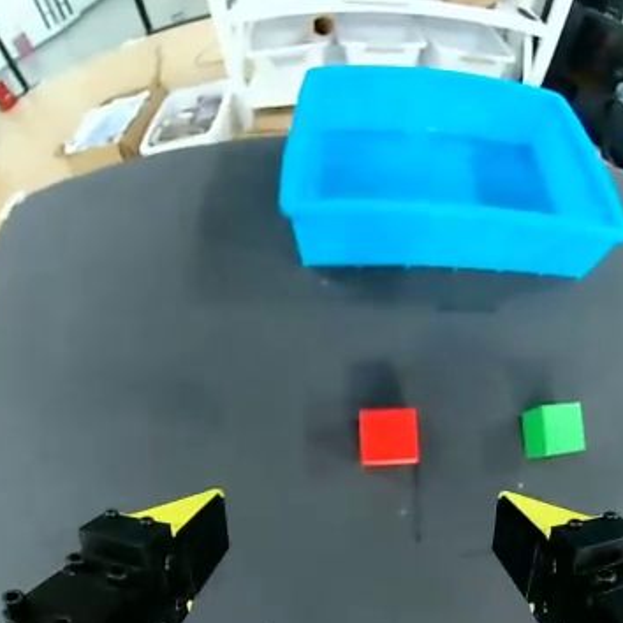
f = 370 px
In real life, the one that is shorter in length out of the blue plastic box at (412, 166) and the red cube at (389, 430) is the red cube.
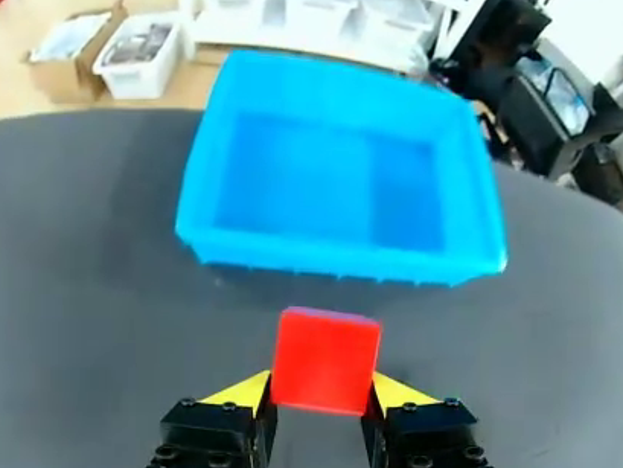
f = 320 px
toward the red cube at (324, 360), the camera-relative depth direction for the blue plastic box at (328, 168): closer
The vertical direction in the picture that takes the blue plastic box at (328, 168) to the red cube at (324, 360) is down.
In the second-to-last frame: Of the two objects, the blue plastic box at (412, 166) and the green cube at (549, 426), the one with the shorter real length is the green cube.
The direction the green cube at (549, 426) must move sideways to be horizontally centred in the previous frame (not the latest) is left.
